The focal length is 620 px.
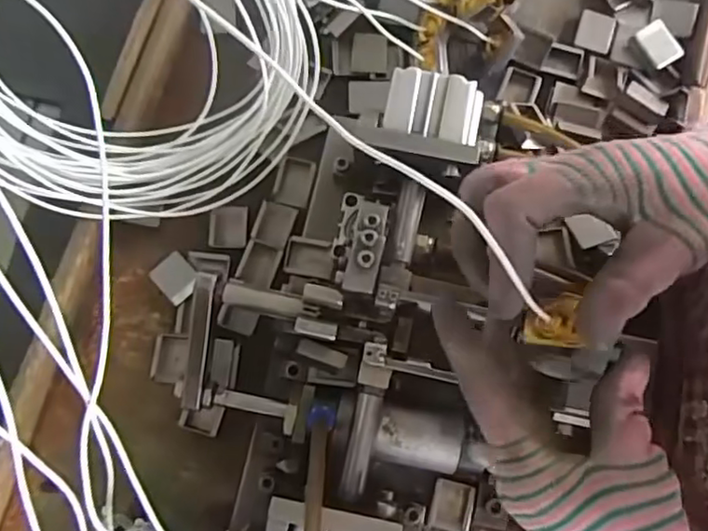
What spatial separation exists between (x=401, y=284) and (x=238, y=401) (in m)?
0.129

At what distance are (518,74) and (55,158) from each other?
0.330 meters

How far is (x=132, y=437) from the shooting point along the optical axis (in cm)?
42.4

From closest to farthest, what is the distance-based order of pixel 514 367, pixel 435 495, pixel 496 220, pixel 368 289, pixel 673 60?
pixel 496 220
pixel 514 367
pixel 368 289
pixel 435 495
pixel 673 60

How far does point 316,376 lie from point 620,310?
21.2cm

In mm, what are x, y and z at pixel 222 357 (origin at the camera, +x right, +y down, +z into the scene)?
(-90, 63, 425)

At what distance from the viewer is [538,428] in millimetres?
264

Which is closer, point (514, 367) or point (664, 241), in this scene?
point (664, 241)

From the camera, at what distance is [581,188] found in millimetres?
254

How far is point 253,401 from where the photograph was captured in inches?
15.50

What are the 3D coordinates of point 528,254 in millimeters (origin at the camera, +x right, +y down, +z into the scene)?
(73, -4, 255)

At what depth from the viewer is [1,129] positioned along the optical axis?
1.264 feet

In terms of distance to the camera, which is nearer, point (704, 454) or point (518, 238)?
point (518, 238)

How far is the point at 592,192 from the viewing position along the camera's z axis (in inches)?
10.02

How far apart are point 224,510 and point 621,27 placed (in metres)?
0.452

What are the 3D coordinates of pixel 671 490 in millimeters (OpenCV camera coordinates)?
(132, 93, 252)

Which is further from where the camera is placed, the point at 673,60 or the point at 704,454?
the point at 673,60

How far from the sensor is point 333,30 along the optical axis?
0.457m

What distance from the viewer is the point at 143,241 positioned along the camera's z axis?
0.451m

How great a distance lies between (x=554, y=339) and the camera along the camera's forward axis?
27.8 cm

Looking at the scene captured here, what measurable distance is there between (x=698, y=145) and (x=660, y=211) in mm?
41

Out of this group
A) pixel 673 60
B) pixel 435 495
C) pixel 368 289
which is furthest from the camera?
pixel 673 60

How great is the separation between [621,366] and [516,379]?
0.155ft
